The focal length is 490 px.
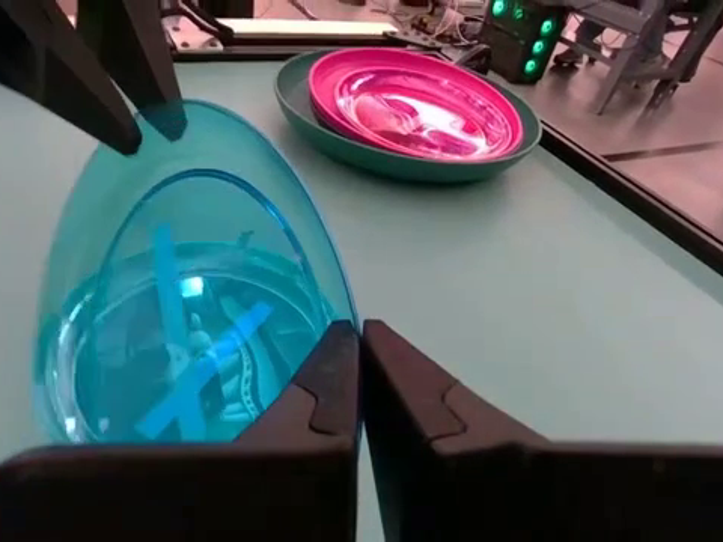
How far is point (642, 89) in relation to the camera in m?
3.87

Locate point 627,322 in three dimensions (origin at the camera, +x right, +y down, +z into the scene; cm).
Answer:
(17.4, 3.4, 34.0)

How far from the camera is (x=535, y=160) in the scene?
1.627ft

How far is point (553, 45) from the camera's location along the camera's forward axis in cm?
346.4

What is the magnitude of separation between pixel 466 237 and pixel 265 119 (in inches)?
8.74

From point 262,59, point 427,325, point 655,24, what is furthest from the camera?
point 655,24

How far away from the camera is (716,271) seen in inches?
15.99

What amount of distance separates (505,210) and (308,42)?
1.215 ft

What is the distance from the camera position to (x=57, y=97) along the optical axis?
5.81 inches

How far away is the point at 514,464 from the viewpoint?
0.04 meters

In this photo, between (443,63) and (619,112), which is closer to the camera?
(443,63)

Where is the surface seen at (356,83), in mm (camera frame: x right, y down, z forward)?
(-6, -174, 455)

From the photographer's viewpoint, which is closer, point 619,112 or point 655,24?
point 655,24

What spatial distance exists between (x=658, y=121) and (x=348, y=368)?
404.8 cm

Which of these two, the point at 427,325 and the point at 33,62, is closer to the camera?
the point at 33,62

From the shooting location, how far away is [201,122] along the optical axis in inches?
6.76

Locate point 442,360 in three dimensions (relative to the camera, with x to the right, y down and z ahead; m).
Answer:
(0.045, 0.051, 0.284)

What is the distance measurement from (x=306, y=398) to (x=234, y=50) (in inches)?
22.36

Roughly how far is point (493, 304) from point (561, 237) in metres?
0.12

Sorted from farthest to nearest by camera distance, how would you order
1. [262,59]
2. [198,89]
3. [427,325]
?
[262,59]
[198,89]
[427,325]

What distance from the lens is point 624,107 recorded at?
139.52 inches

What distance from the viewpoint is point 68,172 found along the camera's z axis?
344 mm

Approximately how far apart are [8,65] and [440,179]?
0.32 metres
